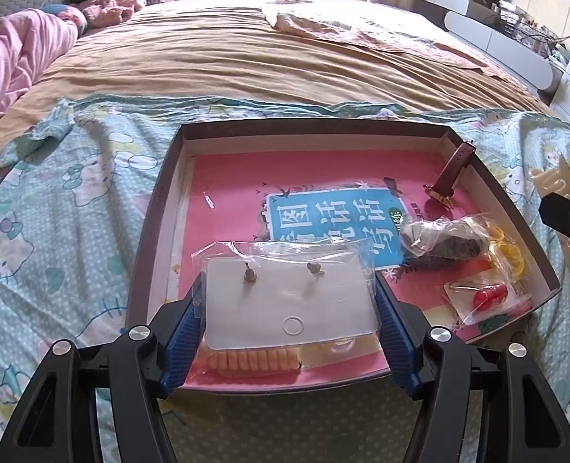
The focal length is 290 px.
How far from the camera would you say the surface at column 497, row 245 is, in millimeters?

190 mm, roughly.

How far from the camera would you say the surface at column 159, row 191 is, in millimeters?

193 mm, roughly.

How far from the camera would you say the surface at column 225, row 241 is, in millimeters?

202 mm, roughly.

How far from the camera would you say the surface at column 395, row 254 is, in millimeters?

206 mm, roughly.

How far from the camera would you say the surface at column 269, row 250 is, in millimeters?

115 mm, roughly.

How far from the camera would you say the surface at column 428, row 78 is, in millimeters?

462 mm, roughly.

